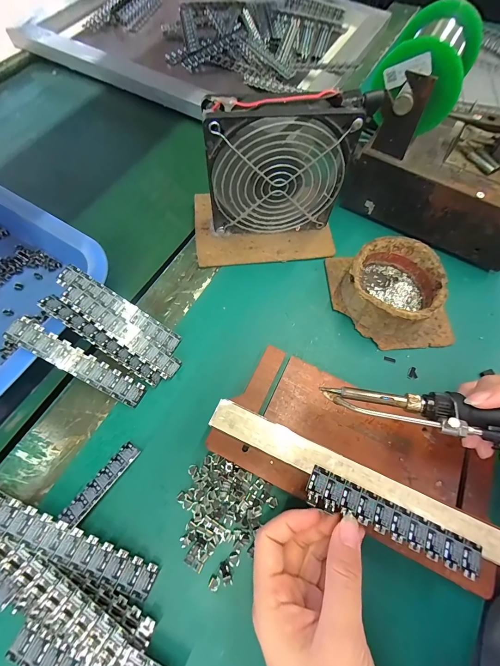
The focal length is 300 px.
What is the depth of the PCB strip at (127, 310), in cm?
25.3
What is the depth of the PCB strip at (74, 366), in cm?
23.6
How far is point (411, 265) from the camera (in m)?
0.257
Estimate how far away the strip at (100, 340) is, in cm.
24.1
